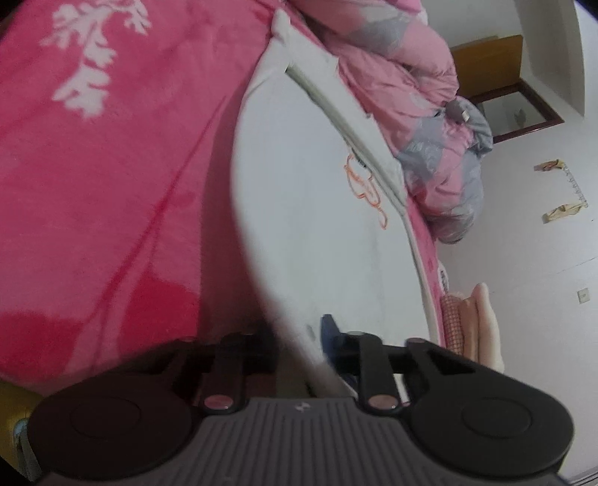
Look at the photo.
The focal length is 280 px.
### Checking: how far is pixel column 333, row 66 from my camera right now, in centimetres?
approx. 45.2cm

### am i right that pixel column 416, row 64 is further from camera than pixel column 89, row 346
yes

### How distant is pixel column 416, row 64 from pixel column 493, row 120, in centimetres?
approx. 347.9cm

### Measure how far pixel column 353, row 365 and pixel column 383, row 380 are from each other. [centimetres]
approx. 2.7cm

### How far away from the viewer does pixel column 353, row 365 sit, in centimetres?
approx. 9.4cm

### Need depth of pixel column 383, row 380 from the camera. [centimetres]
approx. 6.8cm

### How far off is pixel column 151, row 241 from whoever took this picture, in centimetres?
approx. 10.9cm

